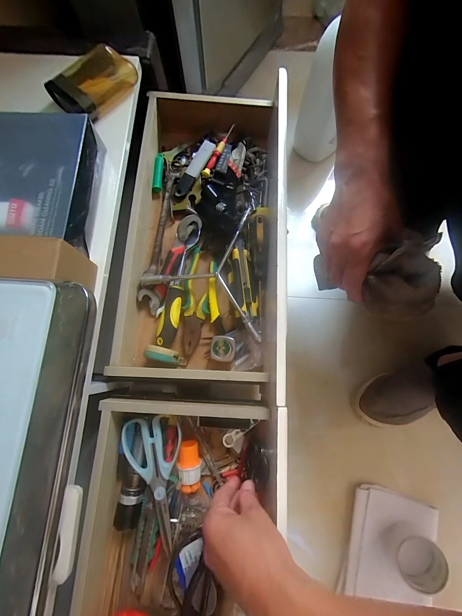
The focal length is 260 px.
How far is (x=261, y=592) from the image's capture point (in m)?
0.222

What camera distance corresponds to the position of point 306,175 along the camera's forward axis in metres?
0.707

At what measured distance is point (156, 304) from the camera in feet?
1.506

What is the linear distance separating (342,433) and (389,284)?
16.23 inches

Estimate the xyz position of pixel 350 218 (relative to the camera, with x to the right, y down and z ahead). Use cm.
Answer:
(14.2, -10.7, 30.8)

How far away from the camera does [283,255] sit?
1.207 feet

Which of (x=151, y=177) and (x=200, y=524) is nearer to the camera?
(x=200, y=524)

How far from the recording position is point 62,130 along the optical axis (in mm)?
356

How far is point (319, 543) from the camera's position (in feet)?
1.668

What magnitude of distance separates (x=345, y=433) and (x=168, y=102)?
2.489 feet

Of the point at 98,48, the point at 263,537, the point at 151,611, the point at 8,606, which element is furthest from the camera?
the point at 98,48

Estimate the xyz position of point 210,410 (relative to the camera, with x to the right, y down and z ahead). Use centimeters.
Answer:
(-2.9, 14.5, 36.5)

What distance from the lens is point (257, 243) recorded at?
44.6 centimetres

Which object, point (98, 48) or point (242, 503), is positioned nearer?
point (242, 503)

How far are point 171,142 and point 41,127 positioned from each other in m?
0.243

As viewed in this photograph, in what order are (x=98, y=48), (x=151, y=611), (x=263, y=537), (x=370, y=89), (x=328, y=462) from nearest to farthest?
(x=263, y=537)
(x=370, y=89)
(x=151, y=611)
(x=98, y=48)
(x=328, y=462)

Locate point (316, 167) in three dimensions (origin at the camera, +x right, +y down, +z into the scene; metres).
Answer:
(0.234, -0.383, 0.705)

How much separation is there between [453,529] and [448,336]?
1.245 ft

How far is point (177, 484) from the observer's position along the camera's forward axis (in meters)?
0.374

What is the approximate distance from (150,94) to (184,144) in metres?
0.097

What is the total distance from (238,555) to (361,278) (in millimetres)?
315

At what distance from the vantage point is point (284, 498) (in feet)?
0.955

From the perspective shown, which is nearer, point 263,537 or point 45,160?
point 263,537
